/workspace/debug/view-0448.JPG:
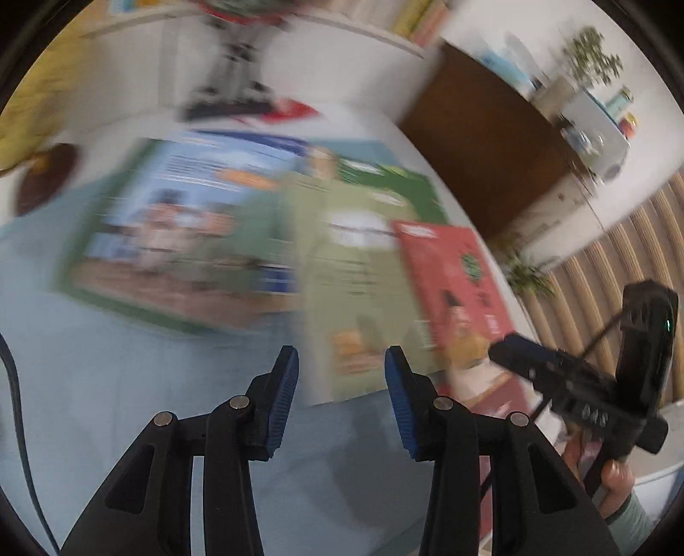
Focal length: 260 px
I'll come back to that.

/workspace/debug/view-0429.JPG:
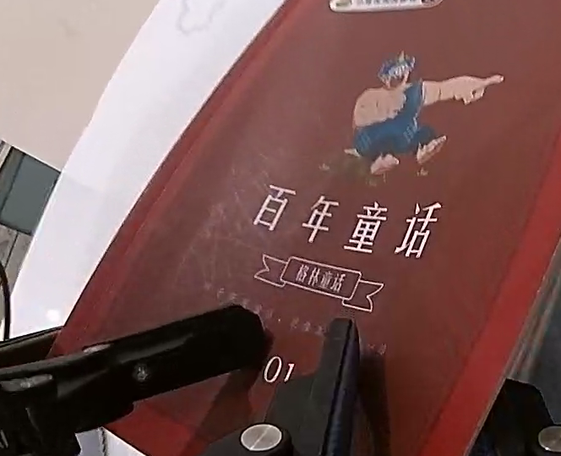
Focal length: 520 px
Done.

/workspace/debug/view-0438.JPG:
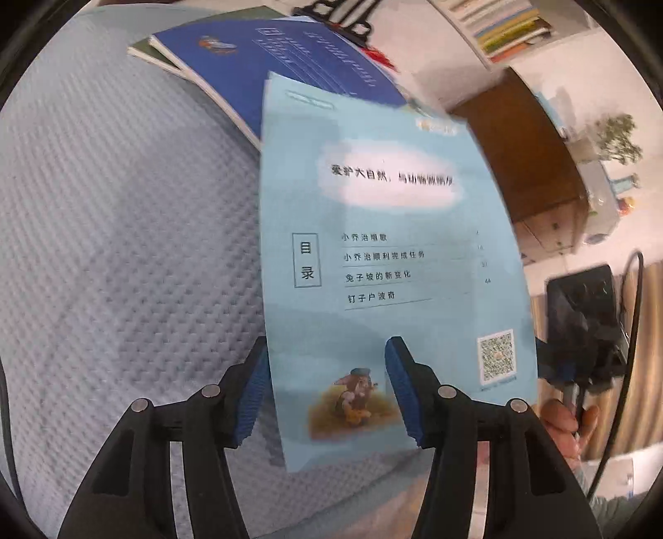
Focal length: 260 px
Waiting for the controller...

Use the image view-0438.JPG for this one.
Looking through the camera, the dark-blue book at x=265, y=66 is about thirteen centimetres away.
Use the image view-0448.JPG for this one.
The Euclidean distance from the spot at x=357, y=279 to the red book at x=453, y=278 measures thirteen centimetres.
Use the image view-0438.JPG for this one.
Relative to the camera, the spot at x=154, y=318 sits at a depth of nine centimetres.
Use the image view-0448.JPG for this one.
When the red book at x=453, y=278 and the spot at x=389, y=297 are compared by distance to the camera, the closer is the spot at x=389, y=297.
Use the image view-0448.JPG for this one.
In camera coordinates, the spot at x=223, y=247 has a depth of twenty centimetres.
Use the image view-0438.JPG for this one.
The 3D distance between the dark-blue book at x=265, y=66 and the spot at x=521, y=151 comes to fifty-seven centimetres.
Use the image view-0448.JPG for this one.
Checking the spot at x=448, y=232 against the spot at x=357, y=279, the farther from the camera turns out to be the spot at x=448, y=232.
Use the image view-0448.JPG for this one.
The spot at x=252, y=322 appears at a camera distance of twenty centimetres.
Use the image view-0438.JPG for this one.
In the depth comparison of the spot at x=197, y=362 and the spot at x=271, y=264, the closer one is the spot at x=197, y=362.
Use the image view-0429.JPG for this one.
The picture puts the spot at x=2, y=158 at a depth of one hundred thirty-six centimetres.
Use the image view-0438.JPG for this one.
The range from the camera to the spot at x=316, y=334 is twelve centimetres.
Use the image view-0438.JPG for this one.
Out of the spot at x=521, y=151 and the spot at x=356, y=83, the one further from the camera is the spot at x=521, y=151.
